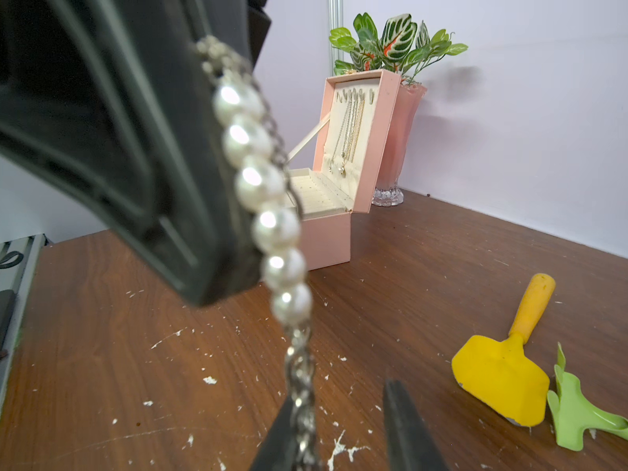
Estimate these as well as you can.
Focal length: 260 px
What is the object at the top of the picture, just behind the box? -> It is a pink vase holding a plant with green leaves.
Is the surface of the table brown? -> Yes, it is brown.
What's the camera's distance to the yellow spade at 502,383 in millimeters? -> 219 mm.
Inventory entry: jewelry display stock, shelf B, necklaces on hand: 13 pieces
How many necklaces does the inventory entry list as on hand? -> 13 pieces
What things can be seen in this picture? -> There is a pearl and chain strand, an open pink jewelry box with necklaces, a leafy plant in a pink vase, a yellow toy shovel and a green toy garden tool on a table, with part of a dark gripper up close.
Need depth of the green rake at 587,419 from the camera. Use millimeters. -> 190 mm.
